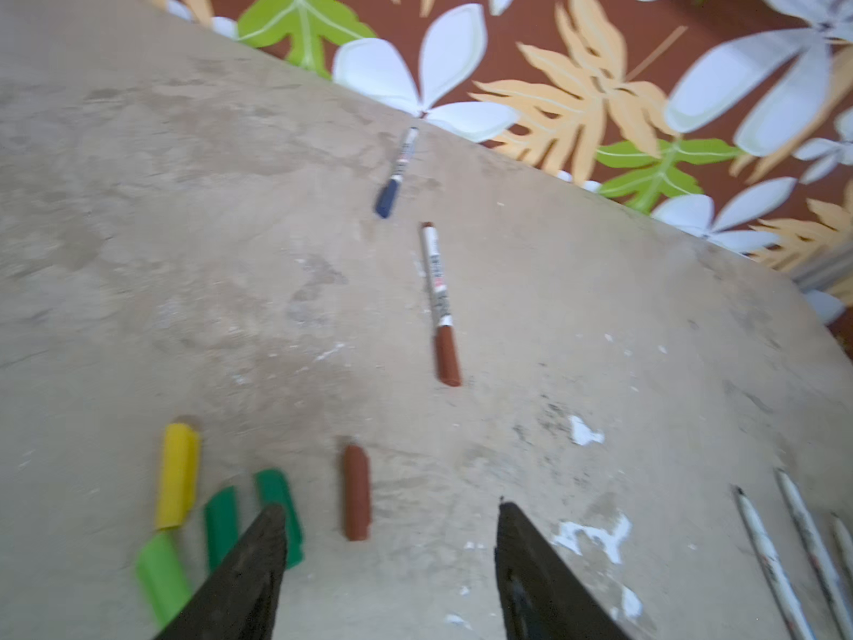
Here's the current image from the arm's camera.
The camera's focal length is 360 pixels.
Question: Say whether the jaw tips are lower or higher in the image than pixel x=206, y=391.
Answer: lower

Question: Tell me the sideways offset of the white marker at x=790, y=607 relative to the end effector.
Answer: right by 280 mm

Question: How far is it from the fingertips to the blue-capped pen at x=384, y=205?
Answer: 255 mm

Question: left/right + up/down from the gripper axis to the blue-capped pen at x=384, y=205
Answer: left by 2 mm, up by 31 mm

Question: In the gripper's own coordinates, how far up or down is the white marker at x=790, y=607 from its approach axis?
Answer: down by 193 mm

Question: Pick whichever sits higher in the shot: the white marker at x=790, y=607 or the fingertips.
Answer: the fingertips

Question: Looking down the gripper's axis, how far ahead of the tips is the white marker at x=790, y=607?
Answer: 77 mm

